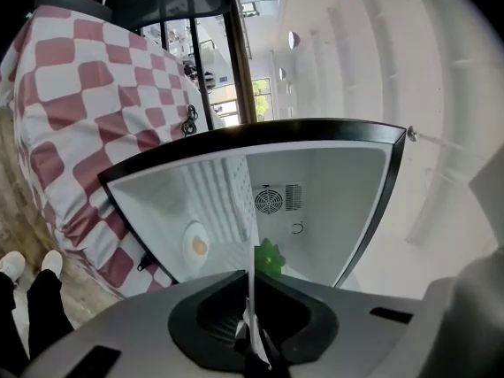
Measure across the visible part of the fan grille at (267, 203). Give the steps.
Real span ~ 7.6 cm
Edges: (264, 213), (272, 189)
Apparent span = sqrt((272 - 264)**2 + (213 - 189)**2) = 25 px
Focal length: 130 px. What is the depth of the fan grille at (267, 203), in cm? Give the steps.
Depth = focal length * real span / apparent span = 130 * 7.6 / 25 = 39.5 cm
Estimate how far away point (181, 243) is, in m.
0.341
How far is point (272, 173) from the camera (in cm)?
34.0
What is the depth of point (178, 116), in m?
0.407
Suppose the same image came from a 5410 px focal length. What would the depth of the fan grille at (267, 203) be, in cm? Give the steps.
Depth = focal length * real span / apparent span = 5410 * 7.6 / 25 = 1644.6 cm
